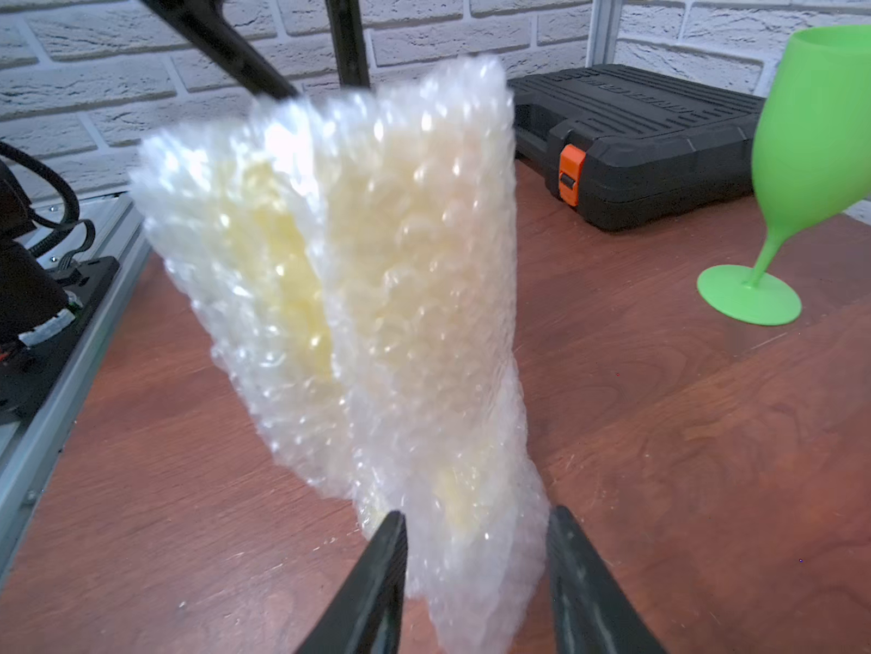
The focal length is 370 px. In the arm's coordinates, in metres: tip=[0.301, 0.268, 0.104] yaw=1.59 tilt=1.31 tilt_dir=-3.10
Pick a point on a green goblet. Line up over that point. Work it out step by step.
Green goblet: at (865, 83)
Where the gripper would land: (498, 625)
Error right in the picture ≈ 0.182 m
Error up in the picture ≈ 0.162 m
Picture right, in the arm's axes = (cos(yaw), sin(yaw)) = (cos(1.59), sin(1.59)) = (-0.019, 1.000)
Picture up, in the arm's axes = (-sin(yaw), cos(yaw)) = (-1.000, -0.019)
Move = error right * picture right + error up * picture up = 0.182 * (-0.019, 1.000) + 0.162 * (-1.000, -0.019) = (-0.165, 0.179) m
Goal = tip + move = (0.301, 0.268) + (-0.165, 0.179) = (0.136, 0.447) m
Length of the move = sqrt((-0.165)^2 + 0.179^2) = 0.243 m
Lined up already (within 0.02 m)? 0.243 >= 0.02, so no
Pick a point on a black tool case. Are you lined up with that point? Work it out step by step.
Black tool case: at (651, 137)
Where the gripper would land: (498, 625)
Error right in the picture ≈ 0.157 m
Error up in the picture ≈ 0.334 m
Picture right, in the arm's axes = (cos(yaw), sin(yaw)) = (cos(1.59), sin(1.59)) = (-0.019, 1.000)
Picture up, in the arm's axes = (-sin(yaw), cos(yaw)) = (-1.000, -0.019)
Move = error right * picture right + error up * picture up = 0.157 * (-0.019, 1.000) + 0.334 * (-1.000, -0.019) = (-0.337, 0.151) m
Goal = tip + move = (0.301, 0.268) + (-0.337, 0.151) = (-0.036, 0.419) m
Length of the move = sqrt((-0.337)^2 + 0.151^2) = 0.369 m
Lined up (within 0.02 m)? 0.369 >= 0.02, so no
